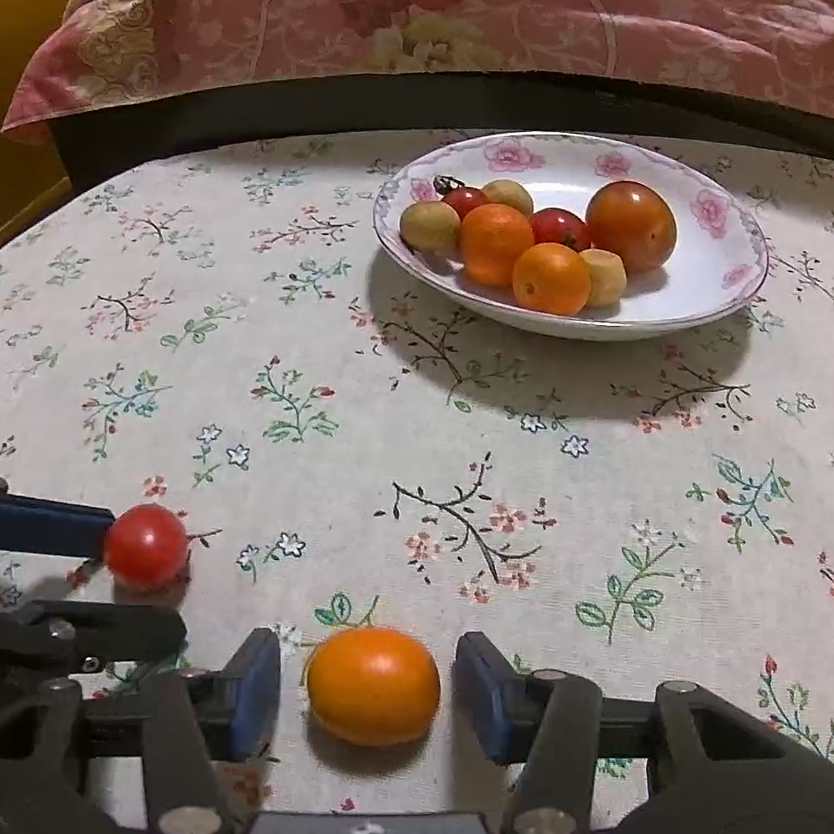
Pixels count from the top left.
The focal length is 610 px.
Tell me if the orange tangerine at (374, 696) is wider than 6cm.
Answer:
no
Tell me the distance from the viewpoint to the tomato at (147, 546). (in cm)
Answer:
17.6
